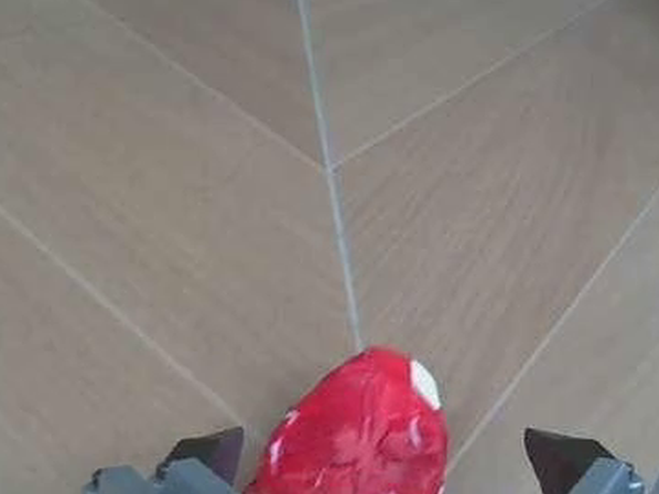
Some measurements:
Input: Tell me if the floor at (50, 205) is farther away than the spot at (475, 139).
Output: No.
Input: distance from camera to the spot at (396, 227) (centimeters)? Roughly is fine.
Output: That's 36 cm.
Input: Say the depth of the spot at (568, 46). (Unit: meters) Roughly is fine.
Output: Looks like 0.57 m.
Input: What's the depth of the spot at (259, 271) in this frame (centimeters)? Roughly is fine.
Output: That's 32 cm.
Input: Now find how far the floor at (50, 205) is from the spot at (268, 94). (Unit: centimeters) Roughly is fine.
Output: It's about 15 cm.
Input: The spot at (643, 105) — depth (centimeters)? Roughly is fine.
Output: 53 cm, roughly.
